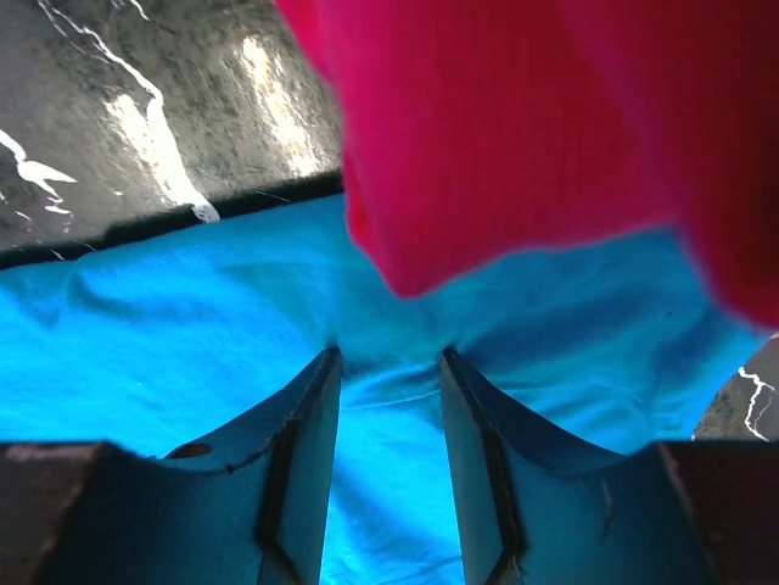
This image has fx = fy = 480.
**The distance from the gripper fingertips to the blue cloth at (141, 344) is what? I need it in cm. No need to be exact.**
7

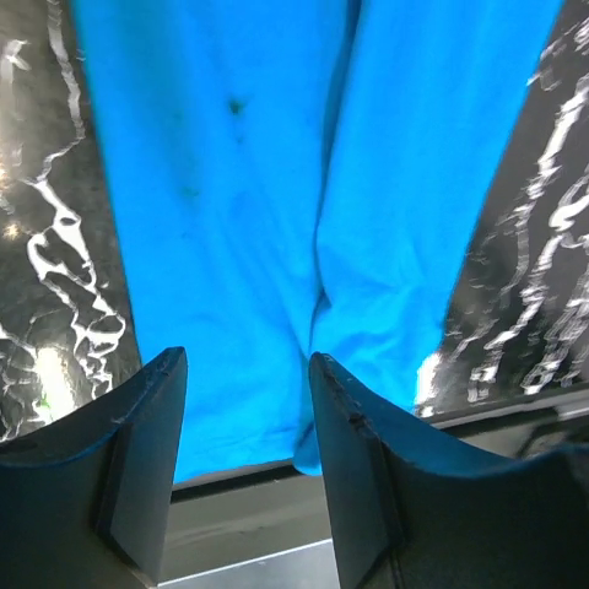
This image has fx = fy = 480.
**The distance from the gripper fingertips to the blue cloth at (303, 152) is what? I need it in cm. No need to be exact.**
11

